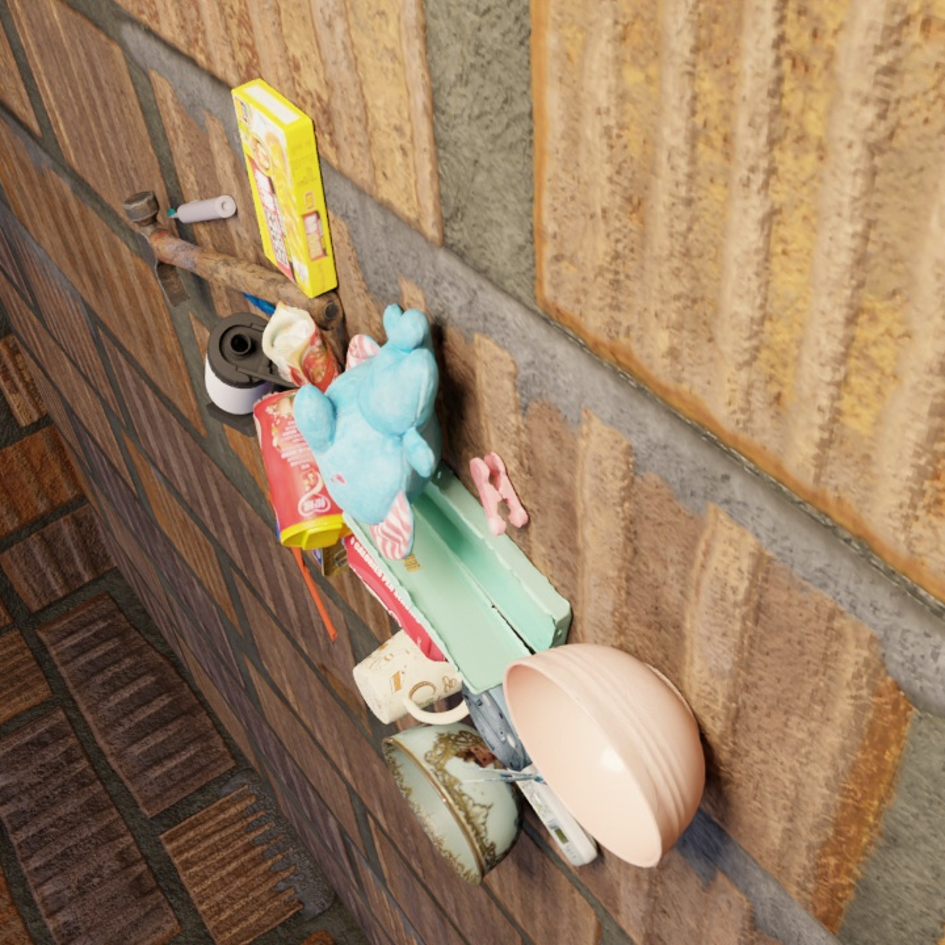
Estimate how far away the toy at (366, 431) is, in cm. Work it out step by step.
Opposite edges: (390, 304), (397, 560)
True size parallel to the image plane: about 18.0 cm
Apparent size = sqrt((397 - 390)^2 + (560 - 304)^2) = 256 px
Focal length: about 1200 px
Depth = focal length * true size / apparent size = 1200 * 18.0 / 256 = 84.4 cm
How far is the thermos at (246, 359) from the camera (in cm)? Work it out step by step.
Opposite edges: (245, 312), (245, 415)
True size parallel to the image plane: about 9.4 cm
Apparent size = 415 - 312 = 103 px
Depth = focal length * true size / apparent size = 1200 * 9.4 / 103 = 109.5 cm
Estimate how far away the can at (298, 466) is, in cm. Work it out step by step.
Opposite edges: (268, 395), (319, 548)
True size parallel to the image plane: about 13.4 cm
Apparent size = sqrt((319 - 268)^2 + (548 - 395)^2) = 161 px
Depth = focal length * true size / apparent size = 1200 * 13.4 / 161 = 99.9 cm
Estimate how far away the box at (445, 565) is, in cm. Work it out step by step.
Opposite edges: (424, 483), (545, 650)
True size parallel to the image plane: about 15.6 cm
Apparent size = sqrt((545 - 424)^2 + (650 - 483)^2) = 206 px
Depth = focal length * true size / apparent size = 1200 * 15.6 / 206 = 90.9 cm
